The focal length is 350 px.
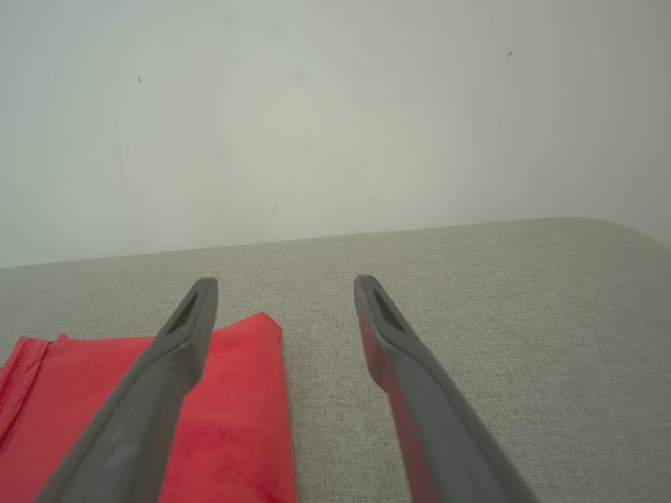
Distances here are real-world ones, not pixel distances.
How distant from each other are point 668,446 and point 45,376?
37.9 centimetres

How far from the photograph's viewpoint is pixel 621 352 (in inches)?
9.58

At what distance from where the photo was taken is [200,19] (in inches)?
20.41

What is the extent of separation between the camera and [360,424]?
20.3 centimetres

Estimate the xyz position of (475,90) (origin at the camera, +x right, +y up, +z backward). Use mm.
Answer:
(212, 245, -558)

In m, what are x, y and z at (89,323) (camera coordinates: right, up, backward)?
(-0.244, -0.071, -0.308)

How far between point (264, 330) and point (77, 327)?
21.3cm

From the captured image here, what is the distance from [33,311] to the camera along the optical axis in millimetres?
340

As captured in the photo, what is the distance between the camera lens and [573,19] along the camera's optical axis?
0.523 meters

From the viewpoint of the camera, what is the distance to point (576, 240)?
409mm

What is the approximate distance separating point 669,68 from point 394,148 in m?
0.412

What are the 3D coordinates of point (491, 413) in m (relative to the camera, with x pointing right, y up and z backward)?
(0.094, -0.098, -0.207)

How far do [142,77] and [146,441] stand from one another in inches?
25.64

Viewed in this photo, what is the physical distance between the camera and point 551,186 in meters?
0.612

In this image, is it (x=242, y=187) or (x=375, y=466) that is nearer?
(x=375, y=466)

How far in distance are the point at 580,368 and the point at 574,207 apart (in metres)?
0.487

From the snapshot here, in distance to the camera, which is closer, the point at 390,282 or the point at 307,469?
the point at 307,469

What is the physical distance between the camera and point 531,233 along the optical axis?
0.435 m

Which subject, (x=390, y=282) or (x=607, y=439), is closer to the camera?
(x=607, y=439)

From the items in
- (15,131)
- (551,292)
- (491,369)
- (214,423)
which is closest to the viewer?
(214,423)

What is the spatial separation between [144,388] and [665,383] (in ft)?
0.969

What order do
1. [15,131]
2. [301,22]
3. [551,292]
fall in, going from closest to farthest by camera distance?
[551,292] < [301,22] < [15,131]

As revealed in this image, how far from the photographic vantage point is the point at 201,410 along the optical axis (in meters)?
0.183
